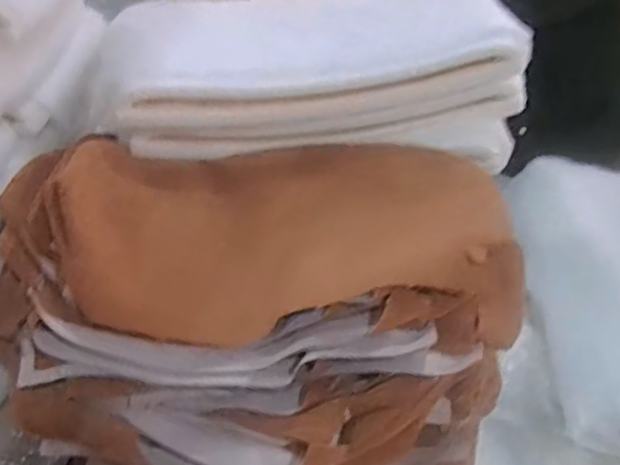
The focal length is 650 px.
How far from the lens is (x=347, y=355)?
1.766 feet

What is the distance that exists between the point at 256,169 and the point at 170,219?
13.0 cm

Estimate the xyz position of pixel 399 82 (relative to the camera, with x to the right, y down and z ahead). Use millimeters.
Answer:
(99, -166, 718)

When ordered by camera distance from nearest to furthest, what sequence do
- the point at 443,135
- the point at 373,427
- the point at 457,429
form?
the point at 373,427 → the point at 457,429 → the point at 443,135

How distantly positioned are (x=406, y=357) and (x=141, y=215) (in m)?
0.28

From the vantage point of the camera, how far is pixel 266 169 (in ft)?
2.37

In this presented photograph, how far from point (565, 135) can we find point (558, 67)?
0.499ft

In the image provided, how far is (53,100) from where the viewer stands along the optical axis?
0.71 meters

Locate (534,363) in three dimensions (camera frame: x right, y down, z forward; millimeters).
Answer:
(336, 196, 996)

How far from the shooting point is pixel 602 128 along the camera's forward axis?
143.4 cm

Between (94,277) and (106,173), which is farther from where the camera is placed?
(106,173)

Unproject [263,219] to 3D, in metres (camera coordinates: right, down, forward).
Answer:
(-0.047, -0.013, 0.664)

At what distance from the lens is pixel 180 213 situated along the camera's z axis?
64.4 cm

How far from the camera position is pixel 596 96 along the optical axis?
140.3cm

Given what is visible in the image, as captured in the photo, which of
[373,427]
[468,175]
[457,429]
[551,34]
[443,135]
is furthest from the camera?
[551,34]

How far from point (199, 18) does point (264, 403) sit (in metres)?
0.47

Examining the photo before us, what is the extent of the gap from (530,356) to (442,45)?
51.8 cm

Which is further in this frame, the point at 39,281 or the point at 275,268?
the point at 275,268

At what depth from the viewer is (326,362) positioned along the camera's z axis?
1.782 ft

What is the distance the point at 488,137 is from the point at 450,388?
31.8cm

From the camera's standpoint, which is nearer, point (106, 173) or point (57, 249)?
point (57, 249)

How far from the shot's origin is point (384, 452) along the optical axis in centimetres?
54.0

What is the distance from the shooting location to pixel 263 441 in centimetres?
54.9
